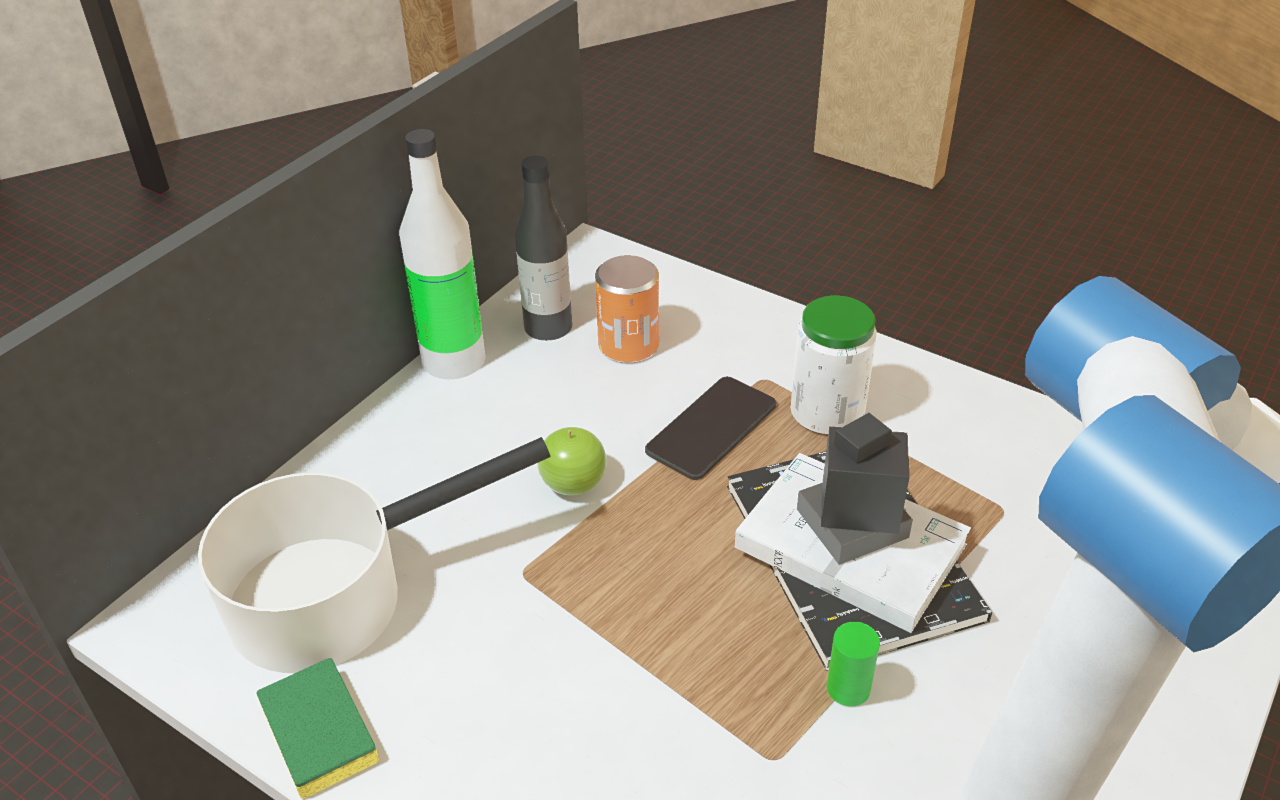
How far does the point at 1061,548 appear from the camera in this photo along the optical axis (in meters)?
1.230

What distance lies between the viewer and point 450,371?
4.687 feet

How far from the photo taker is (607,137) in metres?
3.705

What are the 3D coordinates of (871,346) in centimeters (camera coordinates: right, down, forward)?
(24.4, -5.6, 128.5)

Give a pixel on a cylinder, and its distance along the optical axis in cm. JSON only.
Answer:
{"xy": [852, 663], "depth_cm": 105.1}

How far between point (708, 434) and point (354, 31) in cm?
285.6

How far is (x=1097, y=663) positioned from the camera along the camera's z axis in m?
0.580

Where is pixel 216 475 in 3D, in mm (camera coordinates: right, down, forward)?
(-435, 78, 1252)

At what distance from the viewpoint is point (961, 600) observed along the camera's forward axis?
45.70 inches

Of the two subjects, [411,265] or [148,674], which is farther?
[411,265]

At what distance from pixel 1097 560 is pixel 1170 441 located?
6.3 centimetres

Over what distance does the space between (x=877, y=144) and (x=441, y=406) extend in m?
2.383

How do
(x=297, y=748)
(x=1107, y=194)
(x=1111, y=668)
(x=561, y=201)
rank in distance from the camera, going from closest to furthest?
(x=1111, y=668) < (x=297, y=748) < (x=561, y=201) < (x=1107, y=194)

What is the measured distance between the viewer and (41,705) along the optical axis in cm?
222.1

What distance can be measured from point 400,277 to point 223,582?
40.2cm

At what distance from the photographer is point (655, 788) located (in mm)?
1038

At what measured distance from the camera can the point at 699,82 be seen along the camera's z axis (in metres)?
3.959

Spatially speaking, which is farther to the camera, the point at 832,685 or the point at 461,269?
the point at 461,269

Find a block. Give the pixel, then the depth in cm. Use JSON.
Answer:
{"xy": [862, 437], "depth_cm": 111.2}
